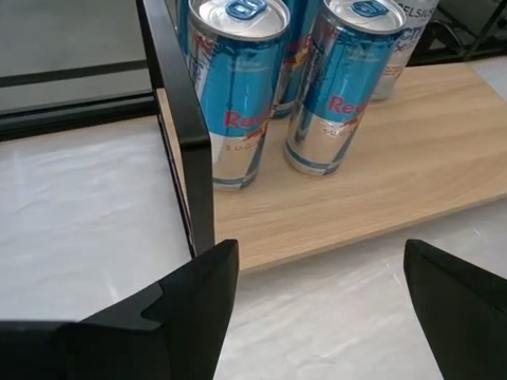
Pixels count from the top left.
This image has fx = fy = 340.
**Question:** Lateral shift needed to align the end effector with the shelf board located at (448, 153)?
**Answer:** The side-to-side move that centers the gripper on the shelf board located at (448, 153) is 0.149 metres right.

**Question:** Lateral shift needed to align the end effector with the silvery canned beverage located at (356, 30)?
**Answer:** The side-to-side move that centers the gripper on the silvery canned beverage located at (356, 30) is 0.027 metres right.

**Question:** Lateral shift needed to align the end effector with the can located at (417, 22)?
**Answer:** The side-to-side move that centers the gripper on the can located at (417, 22) is 0.100 metres right.

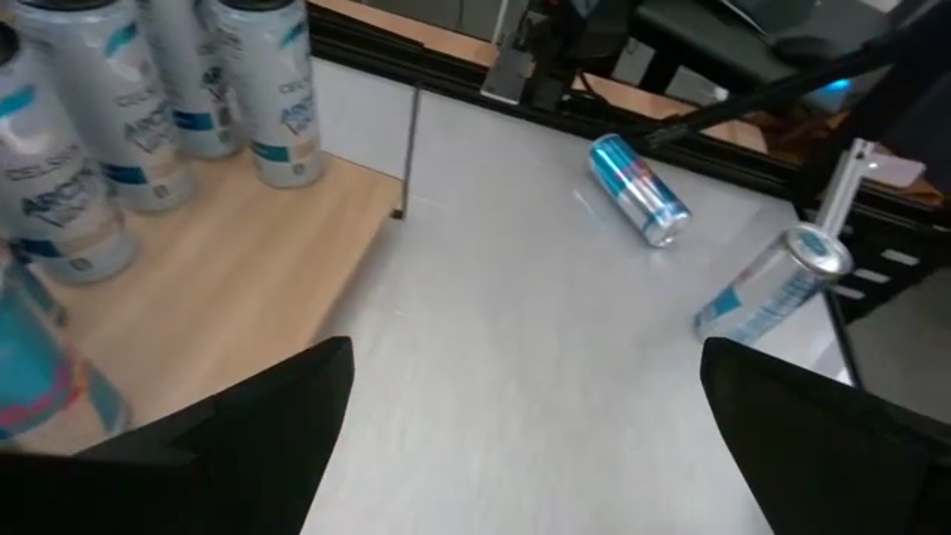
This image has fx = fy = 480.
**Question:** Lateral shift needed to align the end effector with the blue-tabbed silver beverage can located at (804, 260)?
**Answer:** The side-to-side move that centers the gripper on the blue-tabbed silver beverage can located at (804, 260) is 0.238 metres right.

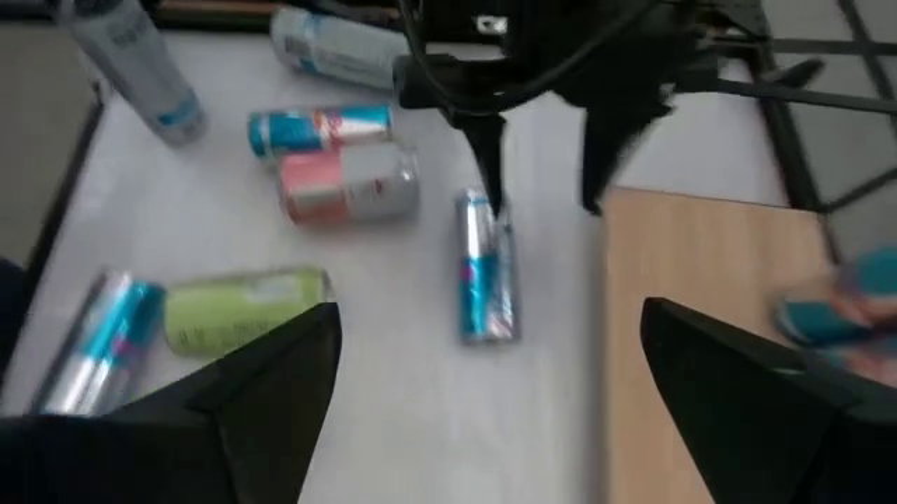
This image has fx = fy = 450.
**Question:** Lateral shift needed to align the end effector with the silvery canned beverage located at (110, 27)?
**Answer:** The side-to-side move that centers the gripper on the silvery canned beverage located at (110, 27) is 0.263 metres left.

